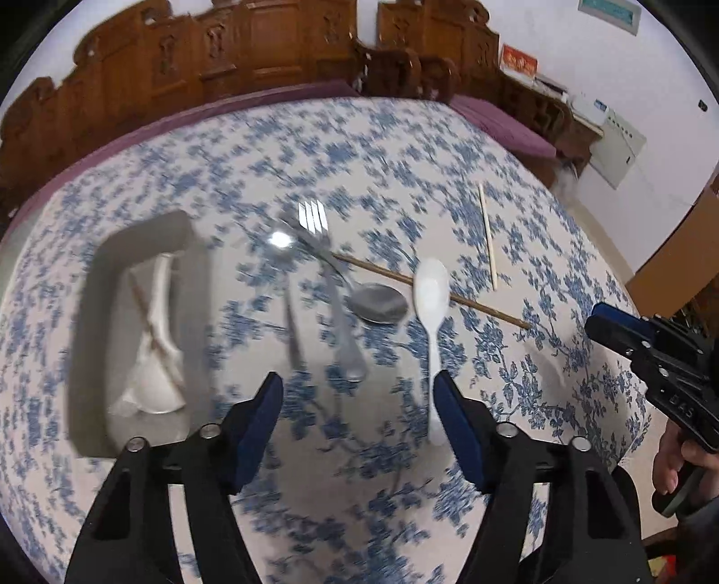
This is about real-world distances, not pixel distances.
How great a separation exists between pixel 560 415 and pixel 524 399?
49 mm

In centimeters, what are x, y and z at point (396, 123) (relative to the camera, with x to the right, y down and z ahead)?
(7.2, -35.4, 44.9)

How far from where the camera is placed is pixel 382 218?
291mm

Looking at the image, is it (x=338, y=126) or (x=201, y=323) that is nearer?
(x=201, y=323)

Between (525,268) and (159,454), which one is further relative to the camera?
(525,268)

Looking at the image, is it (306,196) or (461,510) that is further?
(306,196)

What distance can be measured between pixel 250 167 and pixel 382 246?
22.9cm

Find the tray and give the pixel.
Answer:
[97,324]

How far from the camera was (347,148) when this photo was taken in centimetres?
37.2

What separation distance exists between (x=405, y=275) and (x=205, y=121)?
56.0 centimetres

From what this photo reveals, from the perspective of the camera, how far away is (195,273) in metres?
0.198

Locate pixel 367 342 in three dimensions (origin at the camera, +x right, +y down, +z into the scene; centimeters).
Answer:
(0.7, 2.9, 21.6)

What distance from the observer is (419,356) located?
0.214m

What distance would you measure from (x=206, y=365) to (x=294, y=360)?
0.069 m

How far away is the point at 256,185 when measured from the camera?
1.009ft

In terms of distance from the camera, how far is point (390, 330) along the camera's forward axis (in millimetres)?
223

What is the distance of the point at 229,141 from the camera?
0.373 m

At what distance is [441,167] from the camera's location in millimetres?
370
